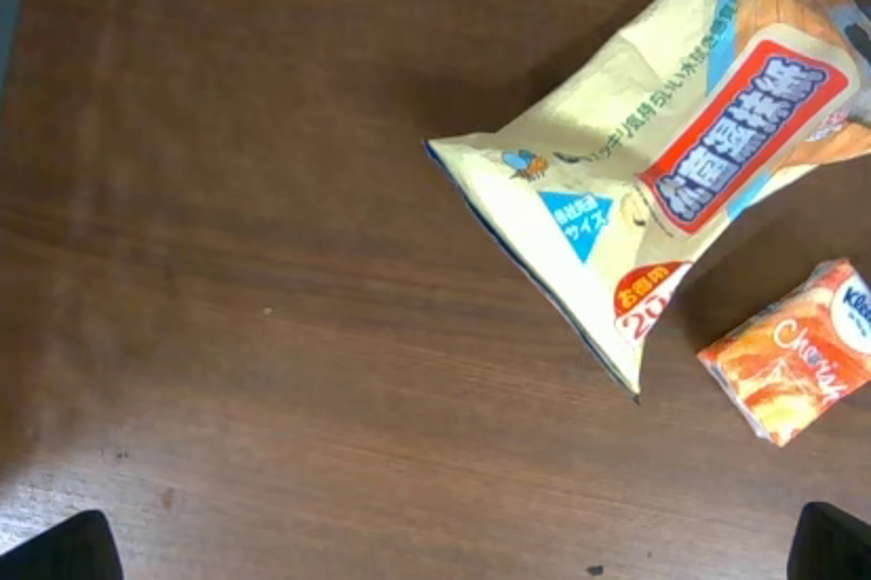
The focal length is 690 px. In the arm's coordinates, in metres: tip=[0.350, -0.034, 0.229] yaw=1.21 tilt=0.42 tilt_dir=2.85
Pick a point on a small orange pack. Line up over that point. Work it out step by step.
Small orange pack: pixel (821, 342)
Where the gripper would land: (470, 358)
Offset right in the picture: about 0.153 m
Offset up in the picture: about 0.013 m
Picture right, in the arm's axes = (cos(yaw), sin(yaw)) = (cos(1.21), sin(1.21)) = (0.353, 0.936)
Picture up, in the arm's axes = (-sin(yaw), cos(yaw)) = (-0.936, 0.353)
Move = offset right * picture right + offset up * picture up = 0.153 * (0.353, 0.936) + 0.013 * (-0.936, 0.353) = (0.042, 0.148) m
New position = tip + move = (0.350, -0.034) + (0.042, 0.148) = (0.392, 0.114) m
Length of the move = sqrt(0.042^2 + 0.148^2) = 0.154 m
Lined up already (within 0.02 m)? 0.154 >= 0.02, so no
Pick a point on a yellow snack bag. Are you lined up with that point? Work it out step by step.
Yellow snack bag: pixel (749, 87)
Where the gripper would land: (470, 358)
Offset right in the picture: about 0.113 m
Offset up in the picture: about 0.119 m
Picture right, in the arm's axes = (cos(yaw), sin(yaw)) = (cos(1.21), sin(1.21)) = (0.353, 0.936)
Picture up, in the arm's axes = (-sin(yaw), cos(yaw)) = (-0.936, 0.353)
Move = offset right * picture right + offset up * picture up = 0.113 * (0.353, 0.936) + 0.119 * (-0.936, 0.353) = (-0.071, 0.148) m
New position = tip + move = (0.350, -0.034) + (-0.071, 0.148) = (0.279, 0.114) m
Length of the move = sqrt((-0.071)^2 + 0.148^2) = 0.164 m
Lined up (within 0.02 m)? 0.164 >= 0.02, so no
